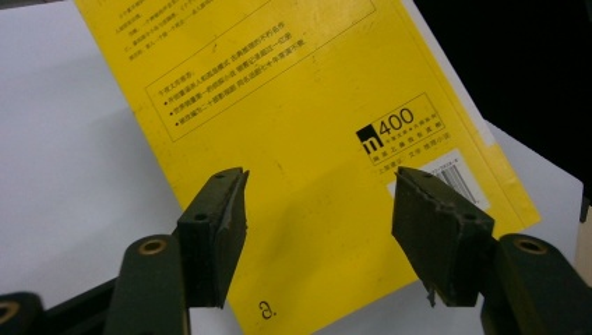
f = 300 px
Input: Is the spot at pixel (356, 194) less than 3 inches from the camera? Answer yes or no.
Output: no
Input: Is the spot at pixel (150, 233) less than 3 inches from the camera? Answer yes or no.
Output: no
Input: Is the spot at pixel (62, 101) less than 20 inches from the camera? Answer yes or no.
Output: yes
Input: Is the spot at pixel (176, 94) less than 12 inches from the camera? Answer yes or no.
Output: yes
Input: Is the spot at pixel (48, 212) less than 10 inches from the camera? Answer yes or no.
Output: yes
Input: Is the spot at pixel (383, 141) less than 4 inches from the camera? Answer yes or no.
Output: no
